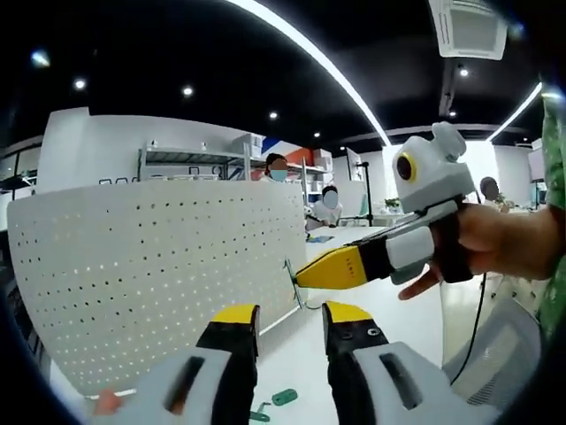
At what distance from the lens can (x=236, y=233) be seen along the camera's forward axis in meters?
0.360

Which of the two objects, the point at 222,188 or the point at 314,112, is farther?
the point at 314,112

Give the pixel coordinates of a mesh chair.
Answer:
(496, 355)

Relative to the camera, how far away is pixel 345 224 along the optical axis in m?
2.231

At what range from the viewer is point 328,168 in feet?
16.086

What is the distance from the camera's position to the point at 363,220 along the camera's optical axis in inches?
83.58

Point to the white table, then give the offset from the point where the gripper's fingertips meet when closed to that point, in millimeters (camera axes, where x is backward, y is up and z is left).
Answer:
[415,310], offset (-267, -215, -364)

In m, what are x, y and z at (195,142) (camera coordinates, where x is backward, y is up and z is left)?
(-2.541, 1.188, 1.476)

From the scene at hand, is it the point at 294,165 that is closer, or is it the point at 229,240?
the point at 229,240

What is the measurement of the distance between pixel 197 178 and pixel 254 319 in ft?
7.522

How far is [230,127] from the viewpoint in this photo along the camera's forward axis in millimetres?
3092

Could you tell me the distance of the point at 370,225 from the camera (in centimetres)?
207.4

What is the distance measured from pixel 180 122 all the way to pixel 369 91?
10.793 feet

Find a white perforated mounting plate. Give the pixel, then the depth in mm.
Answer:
[159,266], 237 mm

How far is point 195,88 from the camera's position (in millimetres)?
2035

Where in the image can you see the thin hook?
(291,273)

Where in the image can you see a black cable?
(479, 305)

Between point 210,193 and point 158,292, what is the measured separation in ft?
0.646

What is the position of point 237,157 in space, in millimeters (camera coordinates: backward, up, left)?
(-2607, 885, 748)

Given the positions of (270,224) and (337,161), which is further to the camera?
(337,161)

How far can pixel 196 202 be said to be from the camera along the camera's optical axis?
293 mm

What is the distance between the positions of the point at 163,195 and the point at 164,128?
277.9 cm
